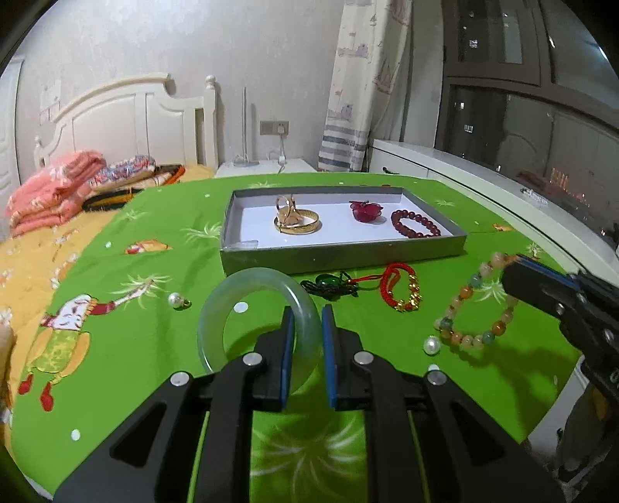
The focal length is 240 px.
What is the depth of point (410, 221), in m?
0.339
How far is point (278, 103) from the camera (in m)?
1.206
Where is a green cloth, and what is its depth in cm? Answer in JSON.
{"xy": [308, 453], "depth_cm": 9.8}
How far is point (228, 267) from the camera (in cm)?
20.6
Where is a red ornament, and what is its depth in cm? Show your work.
Pixel: (366, 212)
Edge pixels: (352, 212), (381, 211)
Span in the image = √((381 - 352)² + (212 - 211)²) = 29 px
True span ≈ 4.1 cm
Depth = focal length × true span / span in the image = 240 × 4.1 / 29 = 33.9 cm
